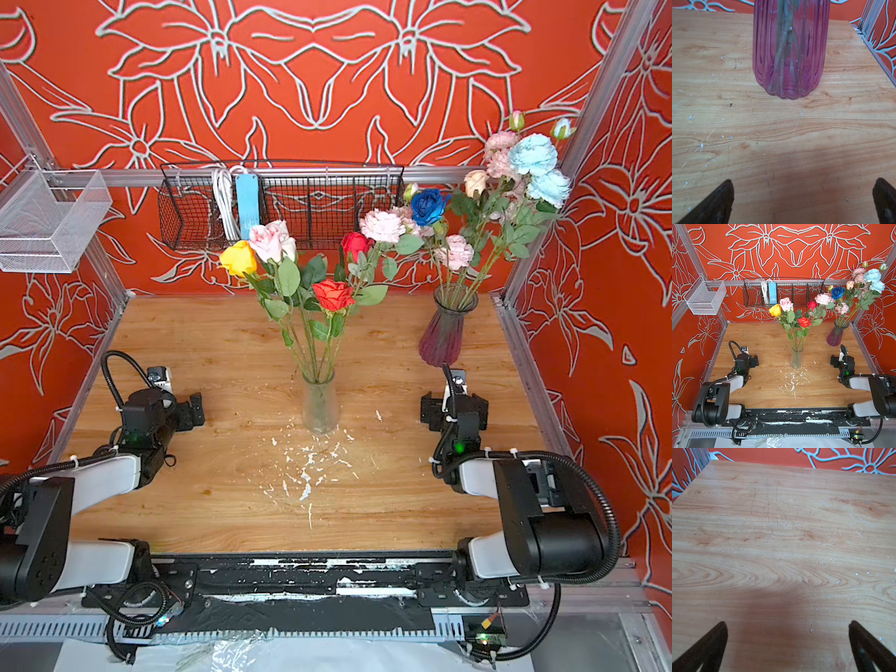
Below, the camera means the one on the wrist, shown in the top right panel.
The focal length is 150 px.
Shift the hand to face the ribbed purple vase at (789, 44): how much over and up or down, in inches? 0.6 inches left, 2.7 inches up
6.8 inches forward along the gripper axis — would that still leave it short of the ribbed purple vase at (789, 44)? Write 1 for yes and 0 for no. 0
